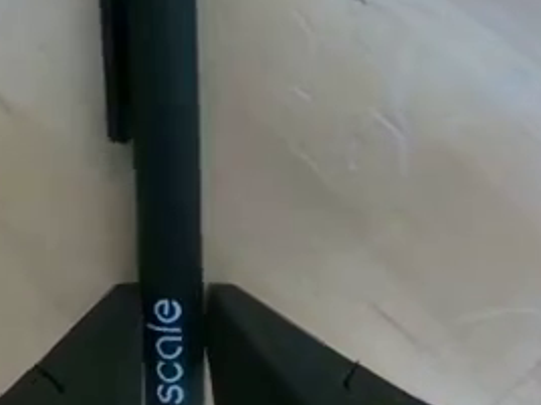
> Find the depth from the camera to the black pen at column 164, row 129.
0.085 m
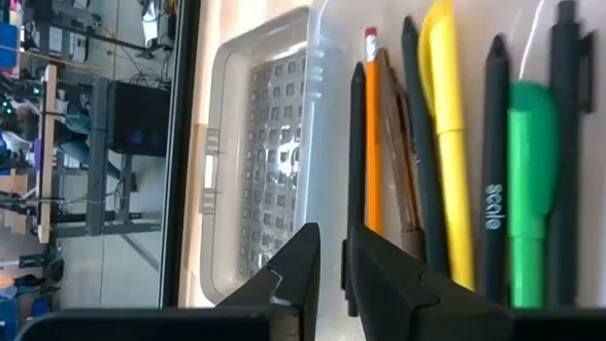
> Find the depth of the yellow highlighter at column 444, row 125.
0.149 m
